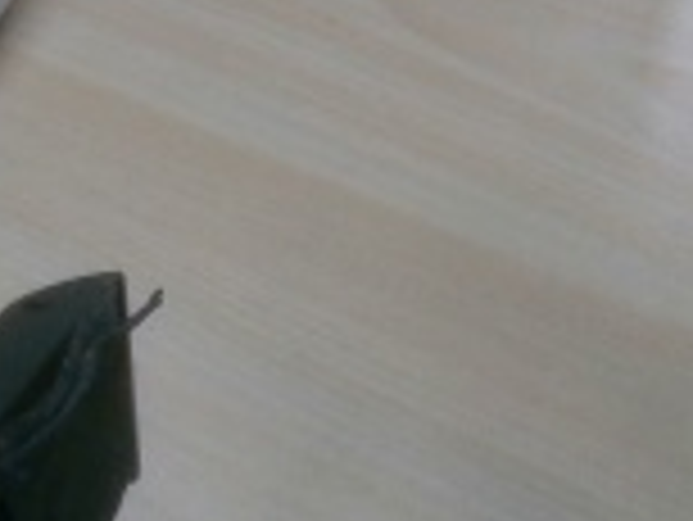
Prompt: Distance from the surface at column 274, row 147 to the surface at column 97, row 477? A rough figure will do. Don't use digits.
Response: One hundred thirty-four millimetres

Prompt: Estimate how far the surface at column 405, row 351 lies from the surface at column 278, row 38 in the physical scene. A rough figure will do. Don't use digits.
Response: Ninety-four millimetres

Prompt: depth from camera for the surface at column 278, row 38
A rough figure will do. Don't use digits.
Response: Two hundred thirty-six millimetres

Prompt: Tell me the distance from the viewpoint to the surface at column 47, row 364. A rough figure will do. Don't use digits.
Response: Seventy-nine millimetres

